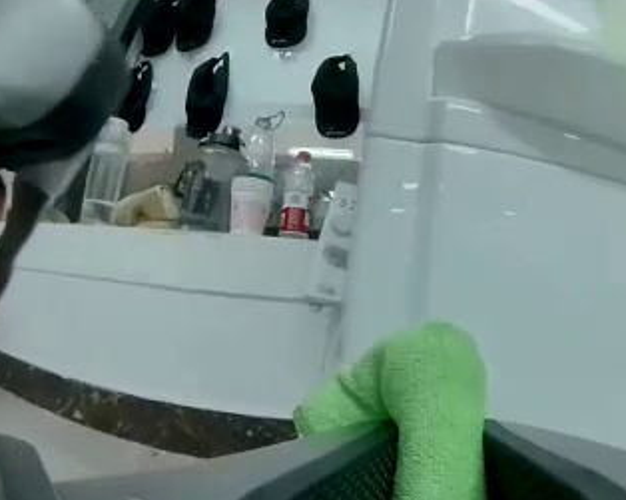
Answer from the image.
Q1. Tell me which of pixel (467, 66) and the green cloth at (425, 459) is more distant from the lens.
A1. pixel (467, 66)

Q2. Tell me which of pixel (280, 351) and pixel (401, 251) is more distant from the lens.
A2. pixel (280, 351)

Q3. Tell me which of pixel (365, 341) and pixel (238, 355) is more distant from the lens.
A3. pixel (238, 355)

Q4. Tell me which of pixel (473, 415) and pixel (361, 345) is more distant from the lens.
A4. pixel (361, 345)

Q5. dist pixel (467, 66) to the green cloth at (425, 459), in cm? Roughly is fine. Spell it out.
A5. seventeen centimetres

Q6. Straight-line distance, pixel (238, 355) to pixel (365, 341), in cm? Roughly is fine. Spell it out.
A6. forty-one centimetres

